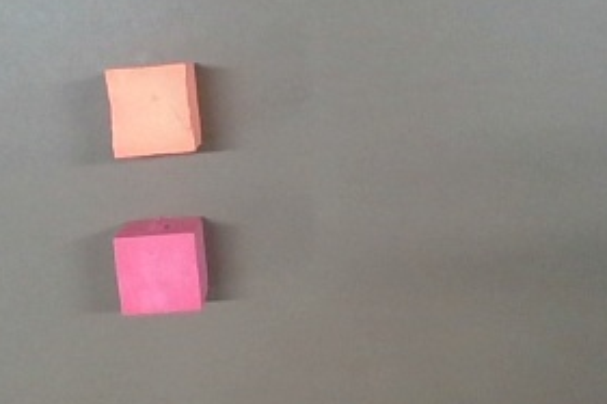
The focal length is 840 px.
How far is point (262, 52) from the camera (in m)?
0.65
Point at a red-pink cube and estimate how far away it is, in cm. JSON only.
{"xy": [163, 262], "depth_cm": 61.1}
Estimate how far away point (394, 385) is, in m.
0.69
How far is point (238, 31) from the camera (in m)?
0.64
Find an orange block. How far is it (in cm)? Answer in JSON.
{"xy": [152, 100], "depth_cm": 59.1}
